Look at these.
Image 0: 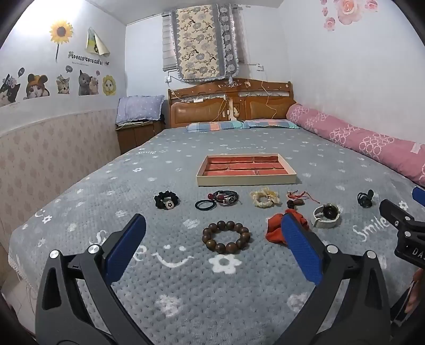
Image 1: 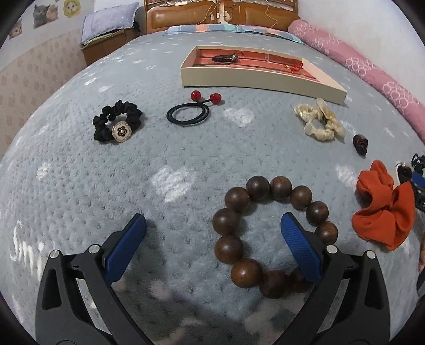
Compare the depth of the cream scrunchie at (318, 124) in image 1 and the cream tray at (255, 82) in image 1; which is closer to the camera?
cream scrunchie
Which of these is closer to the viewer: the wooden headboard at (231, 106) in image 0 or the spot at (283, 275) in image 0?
spot at (283, 275) in image 0
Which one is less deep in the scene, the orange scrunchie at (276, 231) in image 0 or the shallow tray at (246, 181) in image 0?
orange scrunchie
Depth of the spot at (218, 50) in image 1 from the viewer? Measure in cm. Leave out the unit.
37.9
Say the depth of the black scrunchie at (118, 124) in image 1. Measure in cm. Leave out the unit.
16.3
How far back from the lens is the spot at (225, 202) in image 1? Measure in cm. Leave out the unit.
11.6
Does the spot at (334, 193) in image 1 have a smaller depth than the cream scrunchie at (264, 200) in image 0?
yes
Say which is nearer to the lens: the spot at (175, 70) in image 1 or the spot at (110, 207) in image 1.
spot at (110, 207) in image 1
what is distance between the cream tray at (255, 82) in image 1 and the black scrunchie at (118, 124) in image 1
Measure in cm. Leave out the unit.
21.8
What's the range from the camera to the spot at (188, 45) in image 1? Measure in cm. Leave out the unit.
56.7
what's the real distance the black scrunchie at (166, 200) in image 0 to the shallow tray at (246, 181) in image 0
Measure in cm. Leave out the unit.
25.0
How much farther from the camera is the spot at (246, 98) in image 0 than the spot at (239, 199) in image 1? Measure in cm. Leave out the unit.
197.2
